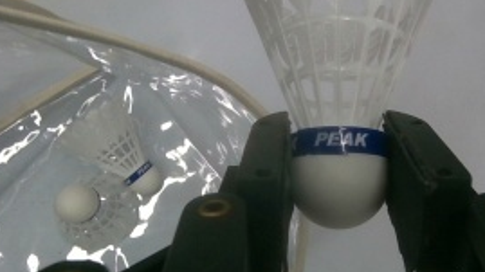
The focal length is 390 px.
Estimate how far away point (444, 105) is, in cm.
42.5
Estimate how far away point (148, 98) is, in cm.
35.4
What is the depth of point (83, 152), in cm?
32.0
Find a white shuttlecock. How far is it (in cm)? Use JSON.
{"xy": [98, 137], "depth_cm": 31.2}
